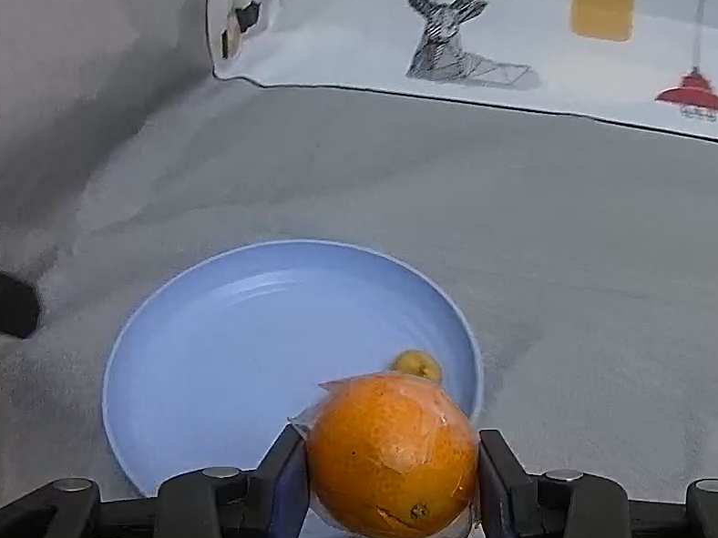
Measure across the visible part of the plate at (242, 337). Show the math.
Actual size ≈ 20.2 cm
Edge pixels: (103, 391), (459, 310)
Size in the image = √((459 − 103)² + (391 − 310)²) = 365 px
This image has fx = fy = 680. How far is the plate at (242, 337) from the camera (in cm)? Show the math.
Distance from the camera = focal length × actual size ÷ size in the image = 680 × 20.2 ÷ 365 = 37.6 cm
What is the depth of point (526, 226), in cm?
46.7
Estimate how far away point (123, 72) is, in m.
0.460
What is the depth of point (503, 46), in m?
0.634
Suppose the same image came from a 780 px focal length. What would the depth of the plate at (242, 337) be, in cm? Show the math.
Distance from the camera = focal length × actual size ÷ size in the image = 780 × 20.2 ÷ 365 = 43.2 cm
